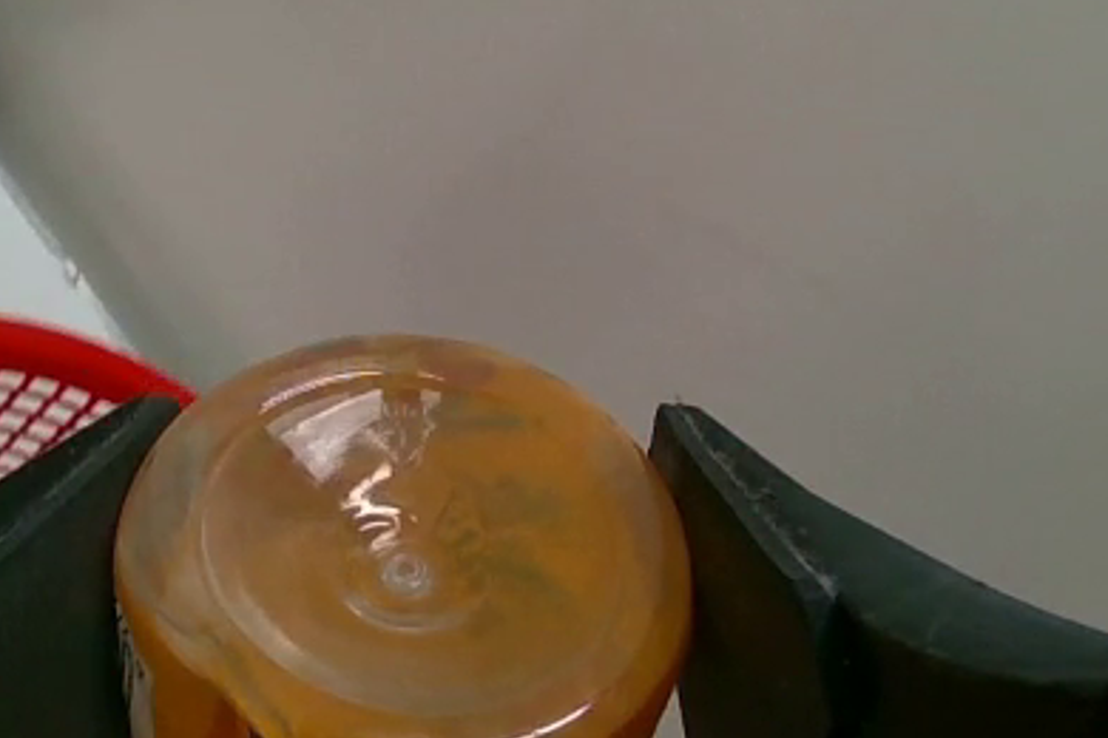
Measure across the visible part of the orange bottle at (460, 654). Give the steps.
Actual size ≈ 5.2 cm
Endpoints: (129, 654), (680, 654)
Apparent size = 680 - 129 = 551 px
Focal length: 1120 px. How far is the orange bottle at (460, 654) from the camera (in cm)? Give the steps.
Distance from the camera = focal length * actual size / apparent size = 1120 * 5.2 / 551 = 10.6 cm
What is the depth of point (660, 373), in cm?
59.3
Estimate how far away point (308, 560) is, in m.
0.11
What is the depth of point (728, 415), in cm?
58.2
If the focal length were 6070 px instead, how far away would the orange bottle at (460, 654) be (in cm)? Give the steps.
Distance from the camera = focal length * actual size / apparent size = 6070 * 5.2 / 551 = 57.3 cm
